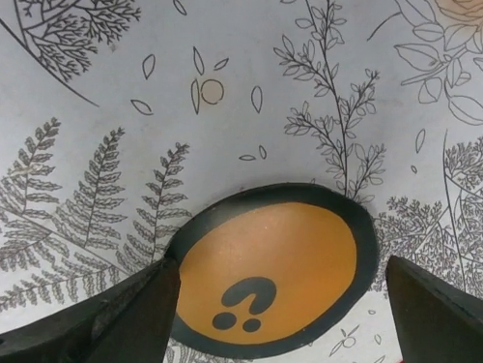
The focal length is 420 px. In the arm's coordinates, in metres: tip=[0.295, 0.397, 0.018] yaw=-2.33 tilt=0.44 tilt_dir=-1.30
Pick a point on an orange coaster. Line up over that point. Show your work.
Orange coaster: at (275, 252)
Where the gripper would land: (274, 246)
Error right in the picture ≈ 0.000 m
Error up in the picture ≈ -0.003 m
Picture right, in the arm's axes = (cos(yaw), sin(yaw)) = (cos(-2.33), sin(-2.33)) = (-0.688, -0.725)
Picture up, in the arm's axes = (-sin(yaw), cos(yaw)) = (0.725, -0.688)
Move = error right × picture right + error up × picture up = 0.000 × (-0.688, -0.725) + (-0.003) × (0.725, -0.688) = (-0.002, 0.002) m
Target = tip + move = (0.295, 0.397) + (-0.002, 0.002) = (0.293, 0.399) m
Distance to move = √((-0.002)² + 0.002²) = 0.003 m
Lined up before moving (within 0.02 m)? 0.003 < 0.02, so yes
